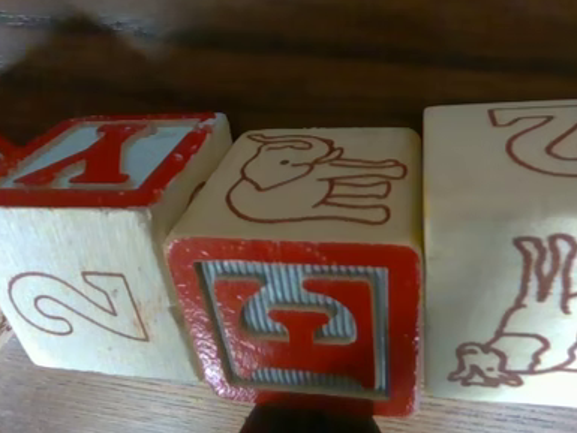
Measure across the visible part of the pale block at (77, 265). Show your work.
Physical size ≈ 4.0 cm
Edges: (66, 367), (94, 117)
Apparent size = √((94 - 66)² + (367 - 117)²) = 252 px
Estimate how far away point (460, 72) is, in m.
0.070
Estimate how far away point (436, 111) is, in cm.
6.9
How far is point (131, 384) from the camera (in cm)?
12.8
